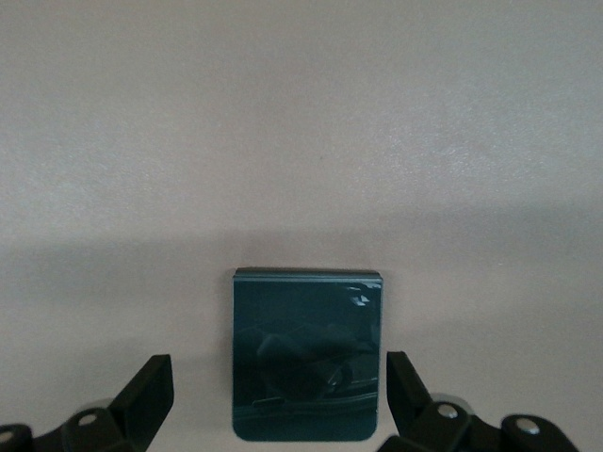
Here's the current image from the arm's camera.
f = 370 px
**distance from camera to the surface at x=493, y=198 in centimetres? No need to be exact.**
18 cm

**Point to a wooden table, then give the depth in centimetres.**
Not in frame

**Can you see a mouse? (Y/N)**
N

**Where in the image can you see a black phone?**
x=306, y=352

